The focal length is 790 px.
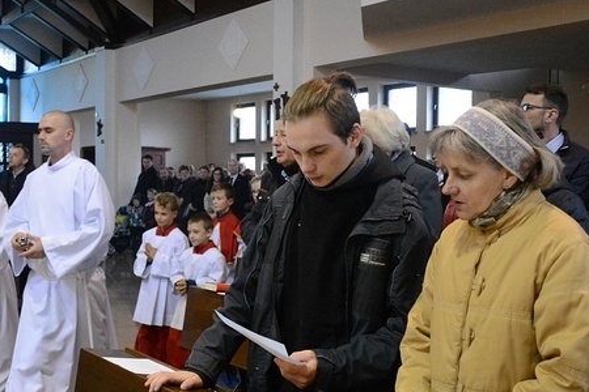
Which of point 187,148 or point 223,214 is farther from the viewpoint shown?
point 187,148

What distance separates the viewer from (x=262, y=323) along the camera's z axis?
213 centimetres

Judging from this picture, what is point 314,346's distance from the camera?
206 cm

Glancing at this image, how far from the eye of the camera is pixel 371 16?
8587 mm

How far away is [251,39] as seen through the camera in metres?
11.5

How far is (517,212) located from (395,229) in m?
0.34

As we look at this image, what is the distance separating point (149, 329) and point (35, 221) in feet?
4.60

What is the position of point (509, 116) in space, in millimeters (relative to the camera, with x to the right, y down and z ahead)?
(459, -169, 1748)

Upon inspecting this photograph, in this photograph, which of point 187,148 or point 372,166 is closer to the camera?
point 372,166

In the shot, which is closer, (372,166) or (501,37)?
(372,166)

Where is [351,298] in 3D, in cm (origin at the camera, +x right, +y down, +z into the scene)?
(14, 26, 201)

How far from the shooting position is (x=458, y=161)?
174 cm

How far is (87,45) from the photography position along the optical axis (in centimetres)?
1701

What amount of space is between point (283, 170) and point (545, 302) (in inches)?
101

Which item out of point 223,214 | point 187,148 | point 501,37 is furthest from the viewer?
point 187,148

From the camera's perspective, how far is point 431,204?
3163 millimetres

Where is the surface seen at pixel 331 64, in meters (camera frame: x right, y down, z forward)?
(0.46, -1.66, 10.09)

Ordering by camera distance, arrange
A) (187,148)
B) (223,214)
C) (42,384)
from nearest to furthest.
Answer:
(42,384)
(223,214)
(187,148)

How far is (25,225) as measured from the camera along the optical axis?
4360mm

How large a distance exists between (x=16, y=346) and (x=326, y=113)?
9.22 ft

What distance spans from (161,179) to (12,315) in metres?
10.5

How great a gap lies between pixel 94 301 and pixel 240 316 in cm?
238

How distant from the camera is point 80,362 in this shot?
2.32 m
